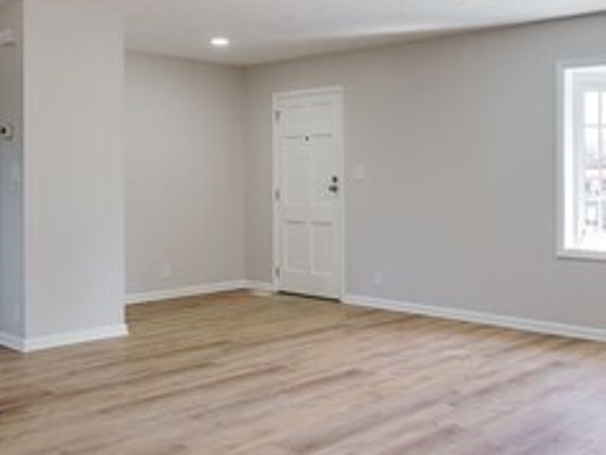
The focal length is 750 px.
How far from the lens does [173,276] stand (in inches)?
317

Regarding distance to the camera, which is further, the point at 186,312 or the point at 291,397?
the point at 186,312

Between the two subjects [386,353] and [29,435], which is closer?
[29,435]

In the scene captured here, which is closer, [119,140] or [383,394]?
[383,394]

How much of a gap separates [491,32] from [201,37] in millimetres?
2545

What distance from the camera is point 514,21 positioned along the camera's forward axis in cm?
569

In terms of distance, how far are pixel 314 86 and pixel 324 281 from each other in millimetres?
1989

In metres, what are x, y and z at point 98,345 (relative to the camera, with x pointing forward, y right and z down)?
(5.84, -1.44, 0.84)

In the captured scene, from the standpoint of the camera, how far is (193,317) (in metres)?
6.90

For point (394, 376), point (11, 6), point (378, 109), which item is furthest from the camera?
point (378, 109)

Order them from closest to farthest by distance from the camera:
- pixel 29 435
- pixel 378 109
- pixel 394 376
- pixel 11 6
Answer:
1. pixel 29 435
2. pixel 394 376
3. pixel 11 6
4. pixel 378 109

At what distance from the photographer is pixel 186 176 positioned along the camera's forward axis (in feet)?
26.5

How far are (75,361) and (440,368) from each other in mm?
2446

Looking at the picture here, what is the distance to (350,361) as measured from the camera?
5.15 m

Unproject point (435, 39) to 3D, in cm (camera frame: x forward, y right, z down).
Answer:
(643, 119, -167)

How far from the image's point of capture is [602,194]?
5.65m

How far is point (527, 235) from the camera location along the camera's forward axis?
5858mm

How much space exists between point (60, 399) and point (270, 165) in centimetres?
415

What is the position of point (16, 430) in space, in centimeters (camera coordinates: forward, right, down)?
(401, -136, 98)

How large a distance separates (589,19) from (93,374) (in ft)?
14.0

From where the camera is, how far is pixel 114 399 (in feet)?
14.7

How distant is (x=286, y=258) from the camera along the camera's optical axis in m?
8.10

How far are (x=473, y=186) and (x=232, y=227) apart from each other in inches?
124
